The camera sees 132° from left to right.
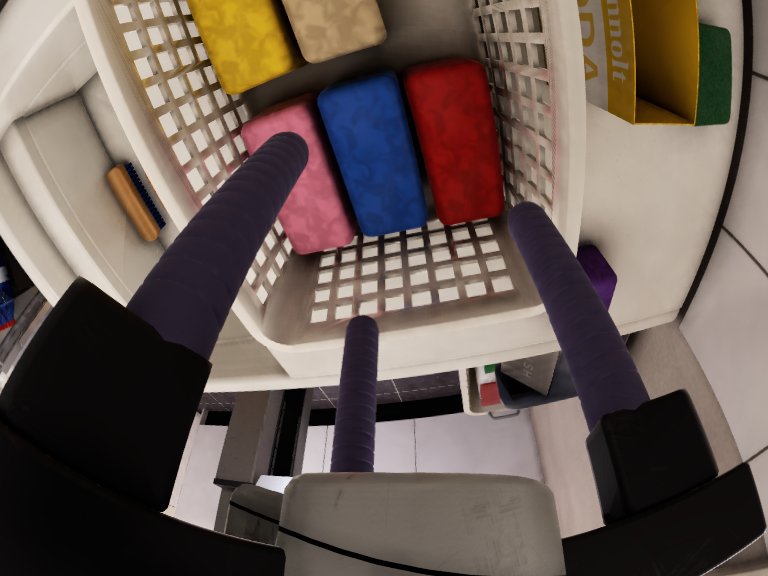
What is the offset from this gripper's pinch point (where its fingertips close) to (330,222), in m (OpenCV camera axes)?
(-0.041, -0.023, 0.088)

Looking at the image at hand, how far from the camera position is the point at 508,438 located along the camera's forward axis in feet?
5.324

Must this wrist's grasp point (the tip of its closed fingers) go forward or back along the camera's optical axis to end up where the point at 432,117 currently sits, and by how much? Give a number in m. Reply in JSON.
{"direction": "forward", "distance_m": 0.037}

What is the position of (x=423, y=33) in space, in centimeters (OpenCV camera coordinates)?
(2.8, -18.0, 18.6)

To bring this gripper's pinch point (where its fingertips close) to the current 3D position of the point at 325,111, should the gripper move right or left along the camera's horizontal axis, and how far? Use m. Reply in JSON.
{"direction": "left", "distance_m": 0.039}

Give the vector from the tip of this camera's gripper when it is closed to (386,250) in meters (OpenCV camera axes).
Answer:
(-0.002, -0.014, 0.182)

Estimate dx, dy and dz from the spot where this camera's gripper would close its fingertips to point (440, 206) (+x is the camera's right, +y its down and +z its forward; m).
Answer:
(0.034, -0.032, 0.079)

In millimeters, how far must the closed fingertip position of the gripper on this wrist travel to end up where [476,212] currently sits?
104

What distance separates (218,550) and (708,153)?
449 mm

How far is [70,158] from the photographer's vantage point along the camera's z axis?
36.2cm

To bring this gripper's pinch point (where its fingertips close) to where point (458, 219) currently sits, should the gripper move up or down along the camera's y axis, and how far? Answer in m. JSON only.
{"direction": "up", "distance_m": 0.025}

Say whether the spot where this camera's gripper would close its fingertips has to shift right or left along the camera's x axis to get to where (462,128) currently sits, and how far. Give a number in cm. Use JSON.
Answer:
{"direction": "right", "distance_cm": 4.3}

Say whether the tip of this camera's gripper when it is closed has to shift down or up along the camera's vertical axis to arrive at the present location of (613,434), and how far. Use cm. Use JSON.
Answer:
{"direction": "down", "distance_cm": 5.3}

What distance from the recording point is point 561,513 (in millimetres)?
1069

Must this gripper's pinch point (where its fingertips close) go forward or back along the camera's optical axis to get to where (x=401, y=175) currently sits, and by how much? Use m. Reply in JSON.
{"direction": "forward", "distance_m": 0.063}

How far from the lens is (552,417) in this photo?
4.056ft

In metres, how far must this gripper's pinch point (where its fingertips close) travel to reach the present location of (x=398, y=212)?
0.087

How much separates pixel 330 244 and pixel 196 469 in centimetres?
247.7

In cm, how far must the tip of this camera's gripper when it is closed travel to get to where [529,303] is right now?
10.9

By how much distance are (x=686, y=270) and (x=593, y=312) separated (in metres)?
0.438
